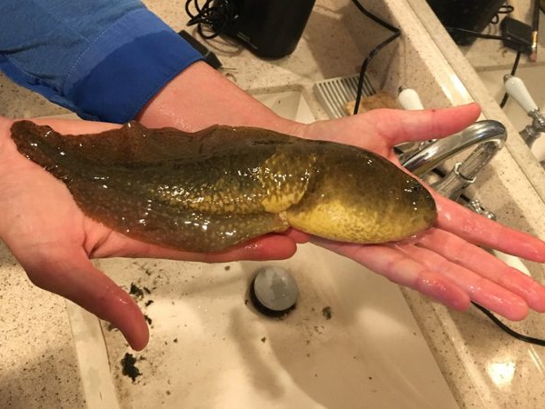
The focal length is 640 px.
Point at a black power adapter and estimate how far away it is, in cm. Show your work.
Position in the image: (517, 35)
Edge pixels: (503, 19), (531, 52)
Apparent span = √((531 − 503)² + (52 − 19)²) = 43 px
Real span ≈ 4.9 cm
Depth = focal length × real span ÷ apparent span = 640 × 4.9 ÷ 43 = 72.9 cm
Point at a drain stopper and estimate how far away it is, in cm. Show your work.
Position in the image: (273, 291)
Edge pixels: (265, 267), (282, 314)
Apparent span = √((282 − 265)² + (314 − 267)²) = 50 px
Real span ≈ 4.8 cm
Depth = focal length × real span ÷ apparent span = 640 × 4.8 ÷ 50 = 61.4 cm
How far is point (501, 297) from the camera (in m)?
0.47
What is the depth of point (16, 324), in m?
0.50
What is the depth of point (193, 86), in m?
0.57
